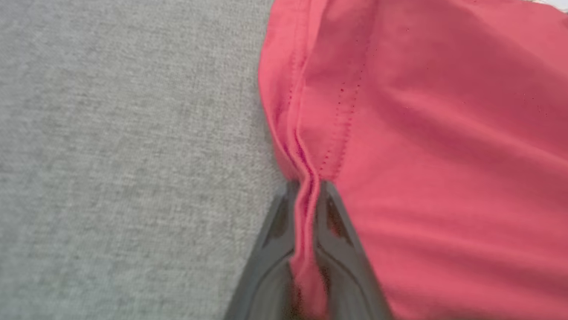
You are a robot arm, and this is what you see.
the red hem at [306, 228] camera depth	8.5 cm.
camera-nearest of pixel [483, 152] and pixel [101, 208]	Pixel [101, 208].
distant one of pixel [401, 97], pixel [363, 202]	Pixel [401, 97].
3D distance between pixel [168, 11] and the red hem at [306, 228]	11.0 cm.
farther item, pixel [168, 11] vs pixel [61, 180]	Pixel [168, 11].
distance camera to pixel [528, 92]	13.0 cm.
